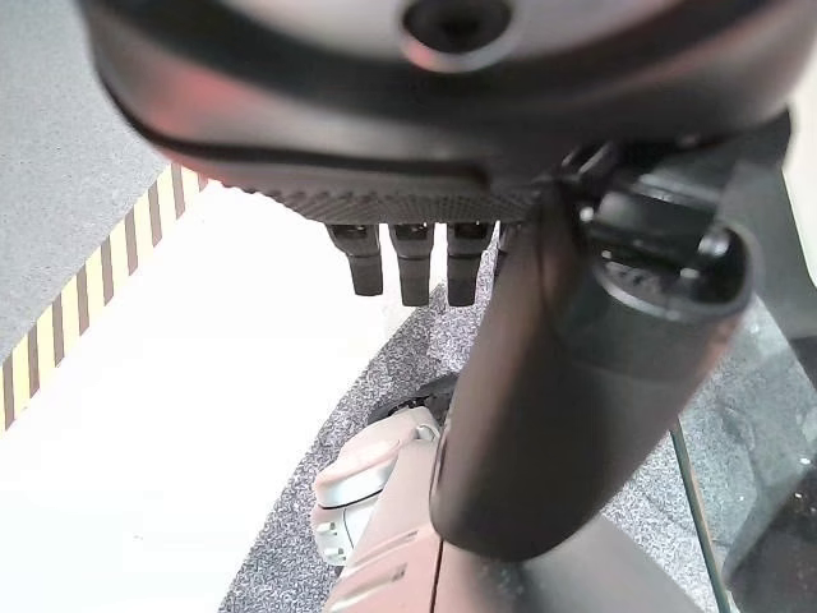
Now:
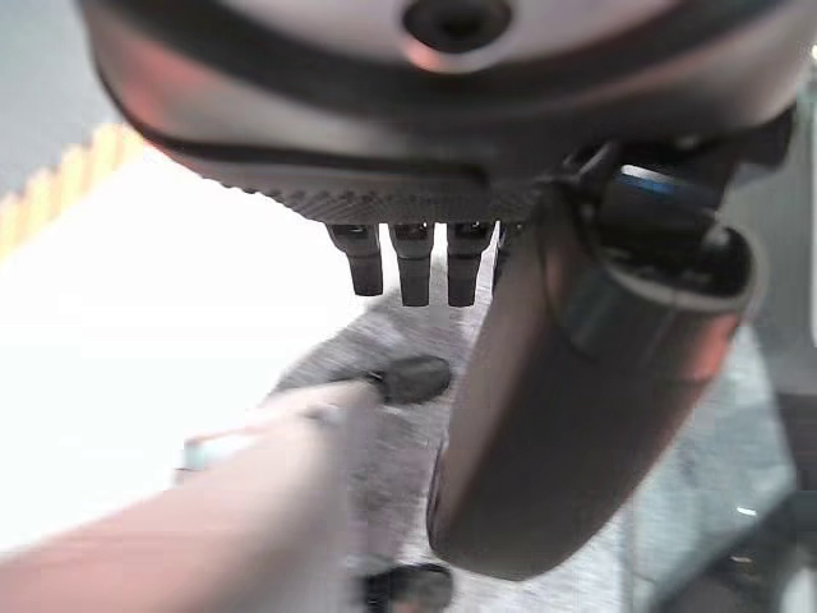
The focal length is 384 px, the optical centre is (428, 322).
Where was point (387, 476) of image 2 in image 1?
hidden
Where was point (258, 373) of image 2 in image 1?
[324, 421]
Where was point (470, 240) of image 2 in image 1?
on the gripper
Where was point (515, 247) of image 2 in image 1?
on the gripper
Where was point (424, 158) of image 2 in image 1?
on the gripper
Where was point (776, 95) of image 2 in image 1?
on the gripper
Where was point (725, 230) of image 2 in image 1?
on the gripper
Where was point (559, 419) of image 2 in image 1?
on the gripper
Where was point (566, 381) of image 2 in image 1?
on the gripper
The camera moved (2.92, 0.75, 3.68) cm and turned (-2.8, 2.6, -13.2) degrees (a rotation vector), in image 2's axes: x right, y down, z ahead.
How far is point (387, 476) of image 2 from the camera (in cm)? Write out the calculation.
Match in image 1: hidden, so can't triangulate
Depth by eye ≈ 55.5 cm
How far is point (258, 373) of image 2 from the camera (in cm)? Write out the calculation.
Match in image 1: (324, 421)
Lens distortion: small
Without the rotation = (324, 421) rotated by (2.8, -2.6, 13.2) degrees = (288, 374)
Disparity in x = 288 − 258 = 30 px
Pixels from centre = 288 − 428 = -140 px
Depth = (focal length × move right − pixels from centre × move ahead) ÷ disparity = (384 × 2.92 − (-140) × 3.68) ÷ 30 = (1121.28 − (-515.2)) ÷ 30 = 1636.48 ÷ 30 = 54.5 cm
